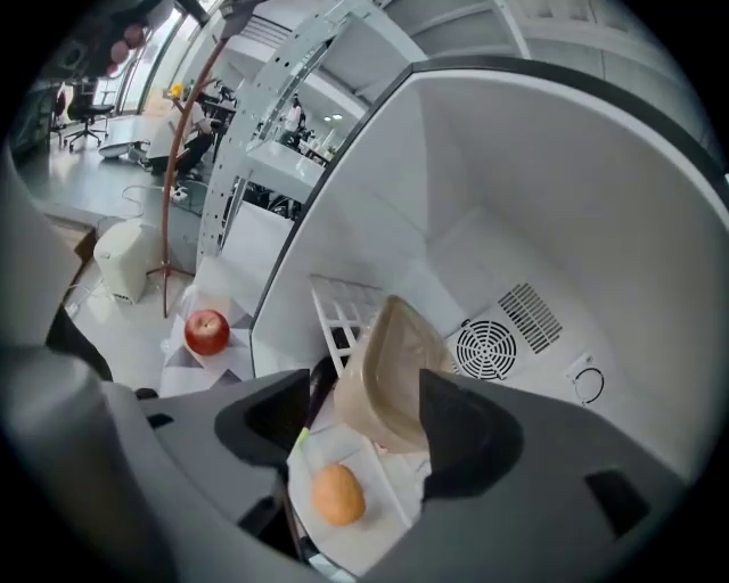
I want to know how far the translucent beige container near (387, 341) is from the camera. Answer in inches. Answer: 6
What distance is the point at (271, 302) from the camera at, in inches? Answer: 9
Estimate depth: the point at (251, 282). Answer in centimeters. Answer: 42
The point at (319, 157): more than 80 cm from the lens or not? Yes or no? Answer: Yes.
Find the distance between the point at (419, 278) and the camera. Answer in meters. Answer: 0.28
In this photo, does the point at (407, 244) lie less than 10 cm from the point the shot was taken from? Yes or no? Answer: No.
